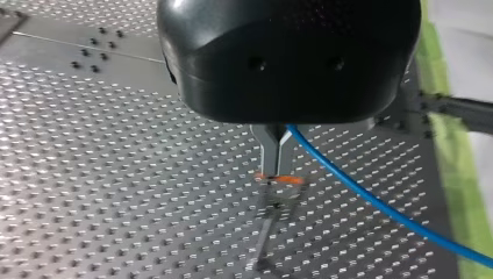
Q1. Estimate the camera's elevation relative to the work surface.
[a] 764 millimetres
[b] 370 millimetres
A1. b

